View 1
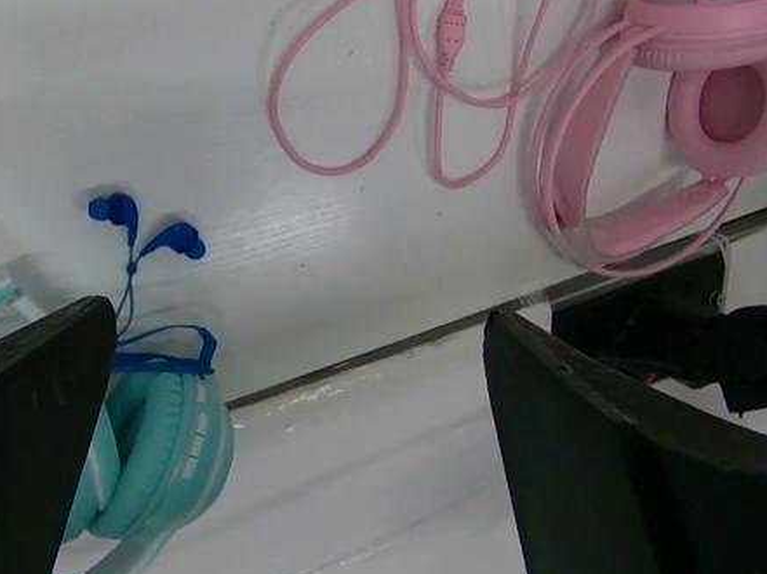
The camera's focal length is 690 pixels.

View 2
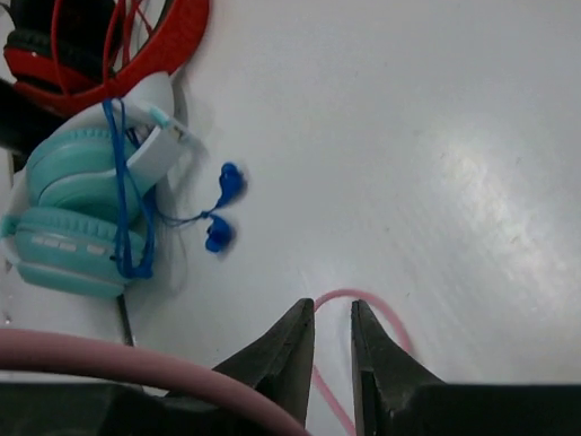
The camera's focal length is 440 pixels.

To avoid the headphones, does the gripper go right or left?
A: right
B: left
A

